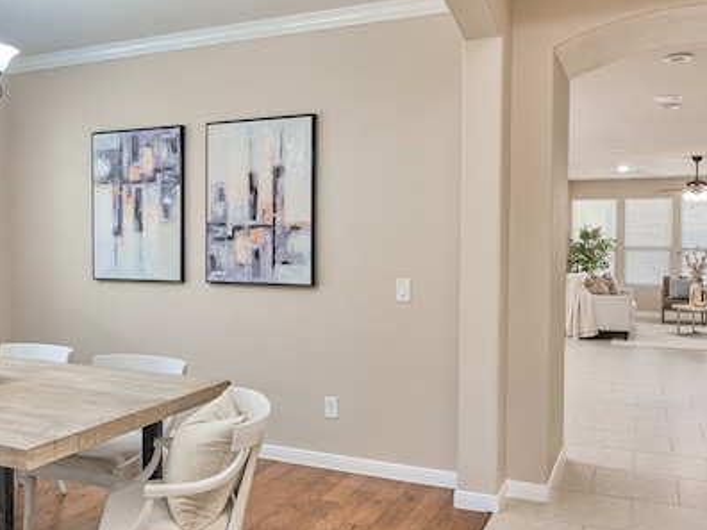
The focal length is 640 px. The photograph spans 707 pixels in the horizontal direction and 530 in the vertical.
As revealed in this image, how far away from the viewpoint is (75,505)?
319cm

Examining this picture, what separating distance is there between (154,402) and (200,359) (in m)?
1.94

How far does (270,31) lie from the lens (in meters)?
3.82

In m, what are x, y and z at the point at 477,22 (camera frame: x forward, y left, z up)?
(2.88, -0.56, 1.10)

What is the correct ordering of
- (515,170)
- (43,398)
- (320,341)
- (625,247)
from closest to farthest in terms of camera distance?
1. (43,398)
2. (515,170)
3. (320,341)
4. (625,247)

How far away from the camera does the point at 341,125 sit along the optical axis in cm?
367

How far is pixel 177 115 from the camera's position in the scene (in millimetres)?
4158

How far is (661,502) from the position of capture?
3.20 m

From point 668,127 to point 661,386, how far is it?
2897 millimetres

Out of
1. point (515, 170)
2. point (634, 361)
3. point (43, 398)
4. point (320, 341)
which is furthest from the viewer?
point (634, 361)

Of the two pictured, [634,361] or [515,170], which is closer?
[515,170]

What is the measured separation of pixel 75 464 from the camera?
252 centimetres

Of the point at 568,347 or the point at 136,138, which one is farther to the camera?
the point at 568,347

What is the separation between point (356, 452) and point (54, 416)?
2027 mm

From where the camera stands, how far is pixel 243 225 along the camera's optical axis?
395 cm

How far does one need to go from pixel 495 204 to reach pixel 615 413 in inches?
109

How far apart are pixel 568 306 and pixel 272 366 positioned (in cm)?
609

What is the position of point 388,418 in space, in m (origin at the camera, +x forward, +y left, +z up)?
(3.61, -0.20, -0.86)

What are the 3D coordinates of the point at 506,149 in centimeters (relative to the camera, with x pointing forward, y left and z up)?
(315, -76, 57)

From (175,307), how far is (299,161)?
131 cm

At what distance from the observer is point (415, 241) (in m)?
3.51

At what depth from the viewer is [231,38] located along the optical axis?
12.9 ft

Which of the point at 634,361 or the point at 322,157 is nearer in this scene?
the point at 322,157
